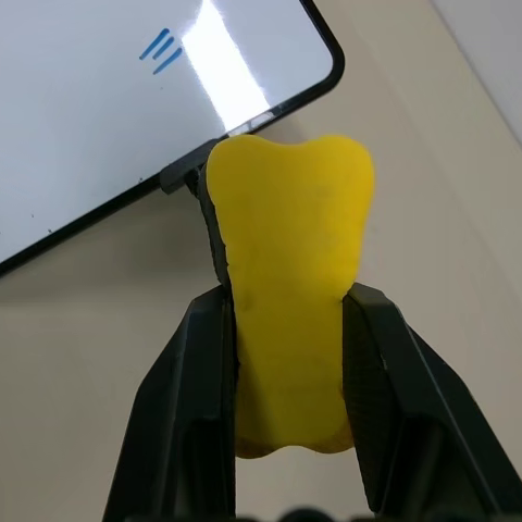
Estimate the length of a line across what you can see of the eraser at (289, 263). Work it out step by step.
Physical span ≈ 6.3 cm
Edge pixels: (289, 145), (289, 445)
Span in pixels = 445 - 145 = 300 px
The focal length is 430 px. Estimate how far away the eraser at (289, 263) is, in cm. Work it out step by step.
Depth = focal length · physical span / span in pixels = 430 · 6.3 / 300 = 9.0 cm
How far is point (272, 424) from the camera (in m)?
0.09
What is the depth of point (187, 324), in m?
0.08
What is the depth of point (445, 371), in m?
0.07
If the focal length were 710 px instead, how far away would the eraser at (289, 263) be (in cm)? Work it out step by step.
Depth = focal length · physical span / span in pixels = 710 · 6.3 / 300 = 14.9 cm
